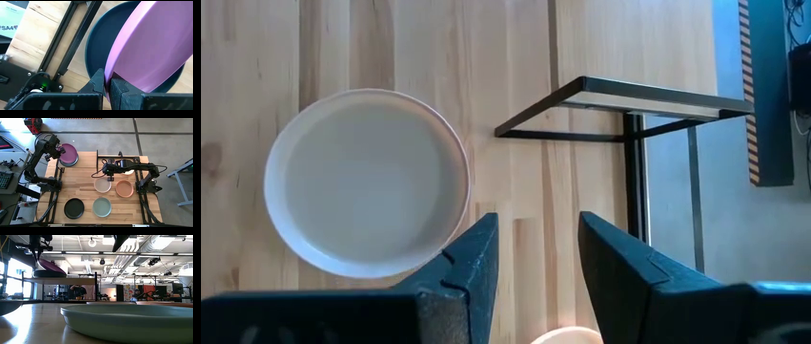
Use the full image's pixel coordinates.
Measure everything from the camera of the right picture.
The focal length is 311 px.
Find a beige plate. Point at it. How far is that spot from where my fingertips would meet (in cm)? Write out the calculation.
Where the fingertips would meet: at (541, 226), depth: about 10.9 cm
Beige plate: at (367, 181), depth: about 31.9 cm
Ahead = object depth - fingertip depth = 31.9 - 10.9 = 21.0 cm
Right of the fingertips: about -15.9 cm
Down from the fingertips: about -0.9 cm
Total distance = sqrt(ahead^2 + right^2 + down^2) = sqrt(21.0^2 + (-15.9)^2 + (-0.9)^2) = 26.4 cm
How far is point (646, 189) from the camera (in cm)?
45.2
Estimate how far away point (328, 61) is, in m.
0.31
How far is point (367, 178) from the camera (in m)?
0.32
